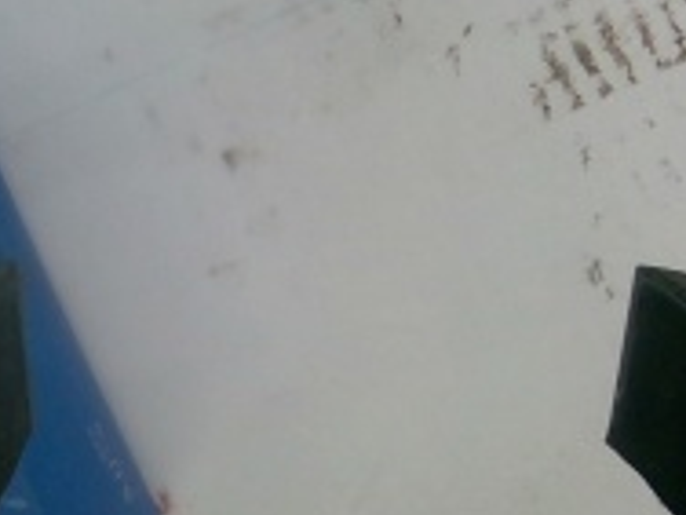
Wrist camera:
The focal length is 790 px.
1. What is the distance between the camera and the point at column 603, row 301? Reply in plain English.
The camera sees the point at column 603, row 301 at a depth of 12.4in.
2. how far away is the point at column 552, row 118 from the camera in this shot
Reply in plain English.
Looking through the camera, the point at column 552, row 118 is about 12.0in away.
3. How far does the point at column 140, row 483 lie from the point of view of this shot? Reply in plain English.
In this image, the depth of the point at column 140, row 483 is roughly 11.4in.
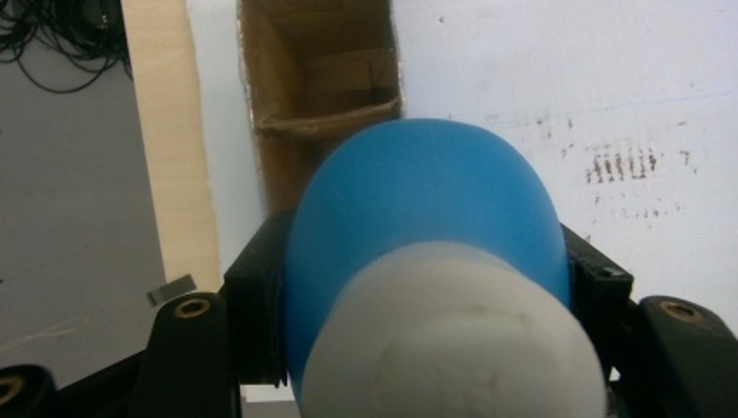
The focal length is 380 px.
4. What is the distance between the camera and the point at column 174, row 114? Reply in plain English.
The camera sees the point at column 174, row 114 at a depth of 17.5in.
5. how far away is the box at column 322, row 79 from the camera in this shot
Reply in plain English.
Looking through the camera, the box at column 322, row 79 is about 15.9in away.
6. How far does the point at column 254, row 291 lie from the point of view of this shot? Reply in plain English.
In this image, the depth of the point at column 254, row 291 is roughly 2.9in.
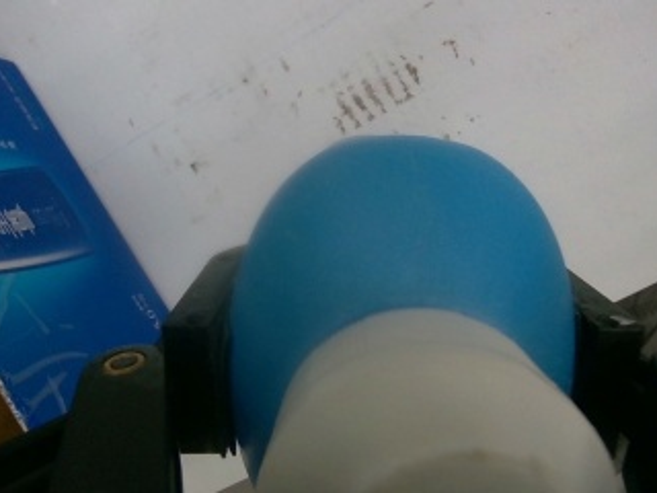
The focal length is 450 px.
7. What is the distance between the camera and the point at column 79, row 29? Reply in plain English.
The camera sees the point at column 79, row 29 at a depth of 13.0in.
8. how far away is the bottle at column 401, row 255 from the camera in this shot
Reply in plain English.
Looking through the camera, the bottle at column 401, row 255 is about 2.9in away.
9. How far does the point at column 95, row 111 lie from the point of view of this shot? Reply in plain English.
In this image, the depth of the point at column 95, row 111 is roughly 13.4in.
